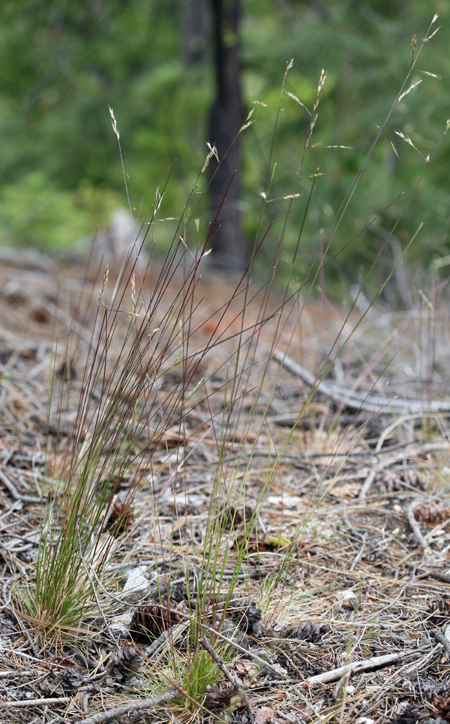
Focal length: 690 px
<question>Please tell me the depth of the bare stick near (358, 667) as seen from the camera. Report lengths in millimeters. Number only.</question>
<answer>660</answer>
